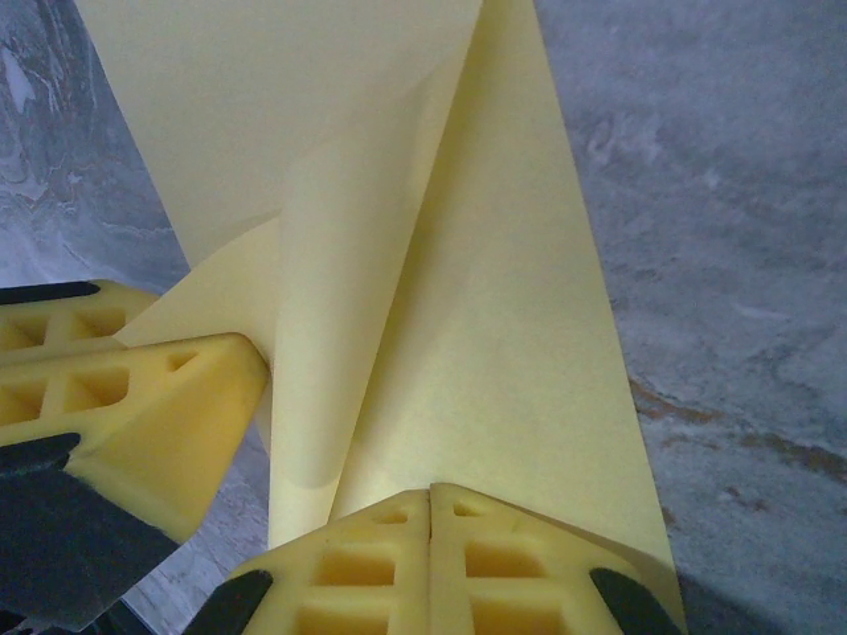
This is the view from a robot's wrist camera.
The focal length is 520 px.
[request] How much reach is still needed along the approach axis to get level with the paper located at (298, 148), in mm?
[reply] 22 mm
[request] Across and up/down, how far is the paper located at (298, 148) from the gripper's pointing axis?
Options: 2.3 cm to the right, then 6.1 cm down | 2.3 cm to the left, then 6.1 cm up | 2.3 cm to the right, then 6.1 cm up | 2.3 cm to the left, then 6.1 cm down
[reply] 2.3 cm to the left, then 6.1 cm up
